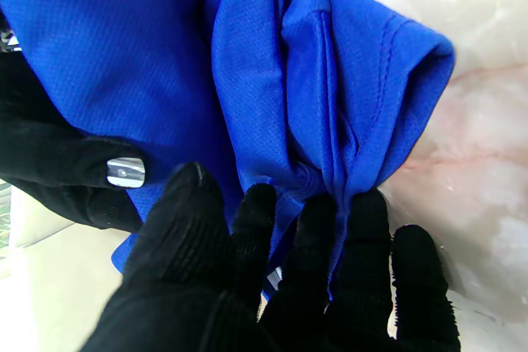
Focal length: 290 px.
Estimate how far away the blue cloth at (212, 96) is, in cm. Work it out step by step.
Physical span ≈ 15.1 cm
Edges: (23, 49), (411, 146)
Span in the image = √((411 − 23)² + (146 − 49)²) = 400 px
Depth = focal length × physical span / span in the image = 290 × 15.1 / 400 = 10.9 cm
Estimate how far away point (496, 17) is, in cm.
7.5
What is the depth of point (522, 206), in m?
0.085
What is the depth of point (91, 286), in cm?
46.3
